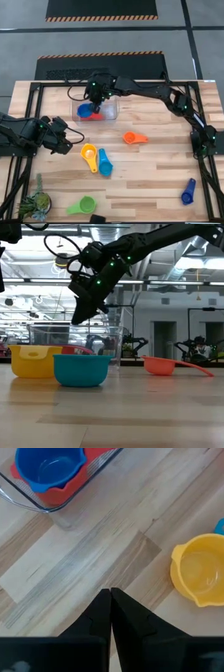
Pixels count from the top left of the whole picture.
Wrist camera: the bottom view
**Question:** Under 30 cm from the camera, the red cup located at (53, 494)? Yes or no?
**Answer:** yes

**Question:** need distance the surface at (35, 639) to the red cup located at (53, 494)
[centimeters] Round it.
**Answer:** 21

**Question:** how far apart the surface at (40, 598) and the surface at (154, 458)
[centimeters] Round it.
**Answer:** 26

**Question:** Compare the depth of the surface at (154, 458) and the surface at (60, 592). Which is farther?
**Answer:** surface at (154, 458)

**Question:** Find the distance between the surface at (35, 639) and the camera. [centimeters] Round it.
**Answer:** 3

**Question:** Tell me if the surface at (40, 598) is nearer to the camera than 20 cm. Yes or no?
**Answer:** no

